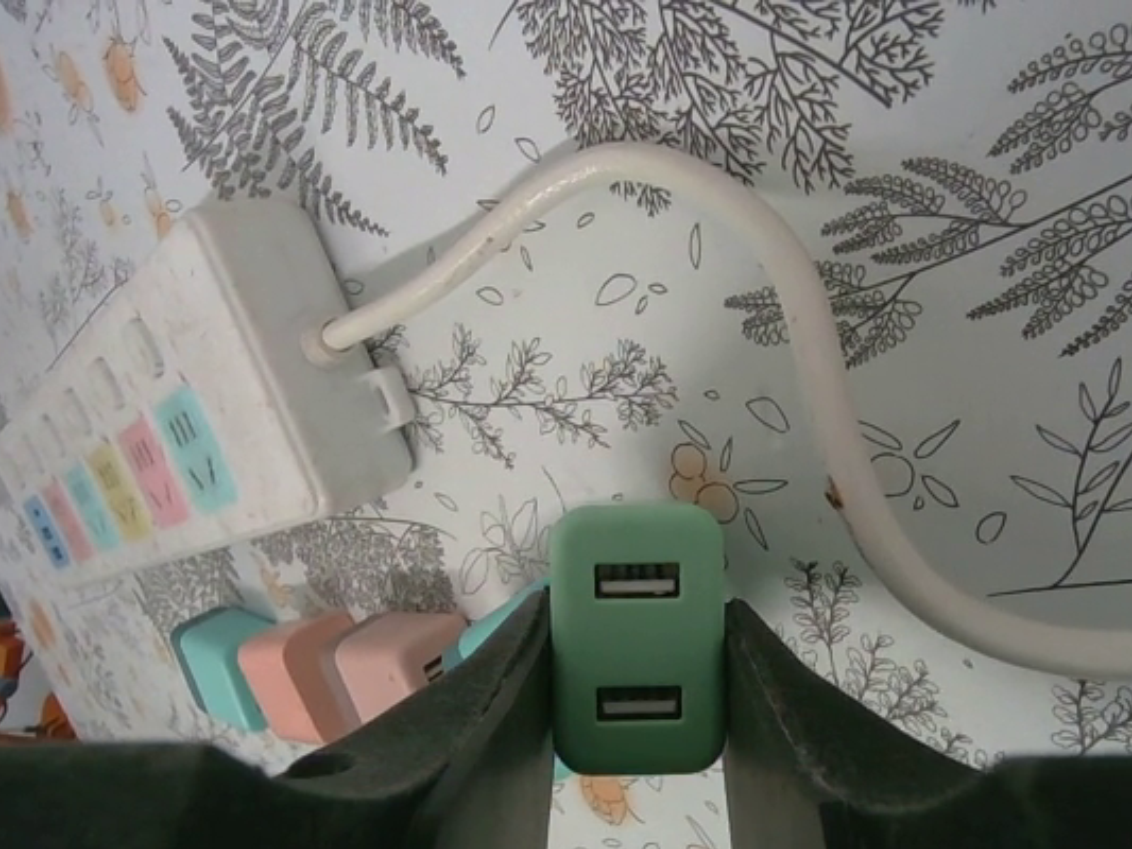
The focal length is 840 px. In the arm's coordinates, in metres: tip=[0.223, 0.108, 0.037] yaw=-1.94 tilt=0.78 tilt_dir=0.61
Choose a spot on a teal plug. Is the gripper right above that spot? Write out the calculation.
Teal plug: pixel (638, 567)
Where the gripper would land: (725, 556)
Error right in the picture ≈ 0.012 m (measured parallel to the ground, though from here the point appears left of the landing spot)
Error up in the picture ≈ 0.021 m
Picture right, in the arm's axes = (cos(yaw), sin(yaw)) = (cos(-1.94), sin(-1.94)) = (-0.361, -0.933)
Picture up, in the arm's axes = (-sin(yaw), cos(yaw)) = (0.933, -0.361)
Move = error right × picture right + error up × picture up = 0.012 × (-0.361, -0.933) + 0.021 × (0.933, -0.361) = (0.015, -0.019) m
Target = tip + move = (0.223, 0.108) + (0.015, -0.019) = (0.238, 0.089) m
Distance to move = √(0.015² + (-0.019)²) = 0.024 m
Lined up (within 0.02 m)? 0.024 ≥ 0.02, so no
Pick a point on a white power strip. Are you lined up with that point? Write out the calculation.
White power strip: pixel (185, 434)
Where the gripper would land: (725, 556)
Error right in the picture ≈ -0.162 m
Error up in the picture ≈ -0.004 m
Picture right, in the arm's axes = (cos(yaw), sin(yaw)) = (cos(-1.94), sin(-1.94)) = (-0.361, -0.933)
Picture up, in the arm's axes = (-sin(yaw), cos(yaw)) = (0.933, -0.361)
Move = error right × picture right + error up × picture up = -0.162 × (-0.361, -0.933) + (-0.004) × (0.933, -0.361) = (0.055, 0.153) m
Target = tip + move = (0.223, 0.108) + (0.055, 0.153) = (0.278, 0.261) m
Distance to move = √(0.055² + 0.153²) = 0.163 m
Lined up (within 0.02 m)? 0.163 ≥ 0.02, so no
